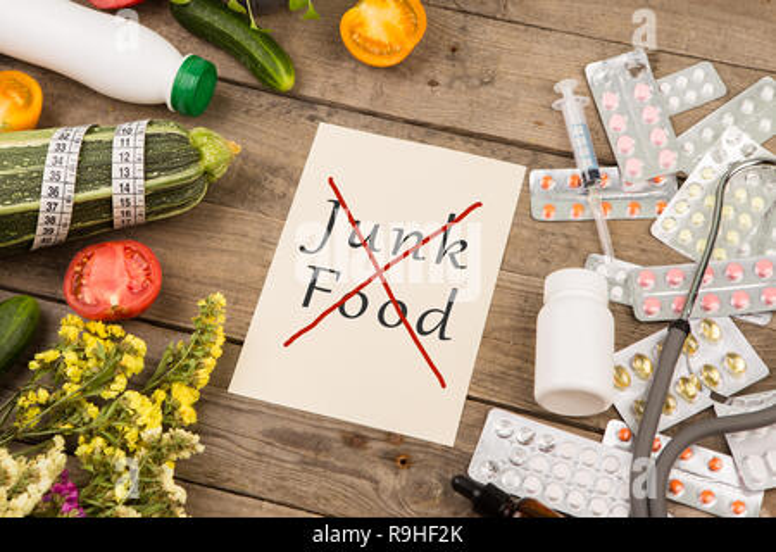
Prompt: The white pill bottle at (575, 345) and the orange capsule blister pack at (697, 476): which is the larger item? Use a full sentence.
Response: Between the orange capsule blister pack at (697, 476) and the white pill bottle at (575, 345), the bigger item is the orange capsule blister pack.

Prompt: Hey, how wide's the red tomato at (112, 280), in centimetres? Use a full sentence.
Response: The real-world width of the red tomato at (112, 280) is close to 7.1 centimetres.

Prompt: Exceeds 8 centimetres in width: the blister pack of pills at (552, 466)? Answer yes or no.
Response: no

